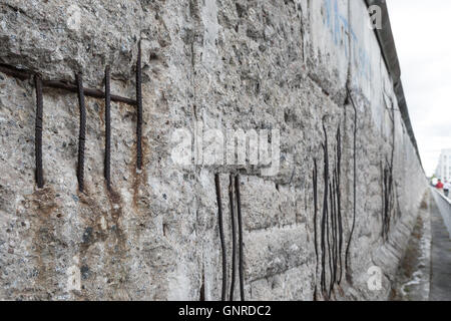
(1) Do you think the surface at (79,65) or the surface at (278,85) is closer to the camera? Tell me briefly.
Solution: The surface at (79,65) is the nearer one.
(2) In this picture, how far from the camera is the rusty rebar rod at (139,109)? Tell me briefly.
Solution: 4.1ft from the camera.
(3) So is the surface at (73,122) further from the camera than 8ft, would you say? (Y/N)
Solution: N.
(4) The surface at (133,66) — depth? Tell me briefly.
Solution: 4.1ft, roughly.
